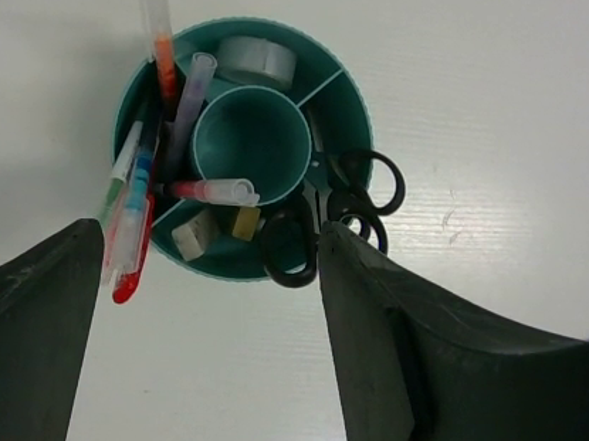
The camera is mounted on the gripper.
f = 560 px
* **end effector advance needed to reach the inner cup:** 13.0 cm
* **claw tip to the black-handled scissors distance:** 16.6 cm
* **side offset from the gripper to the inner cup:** right by 3.2 cm
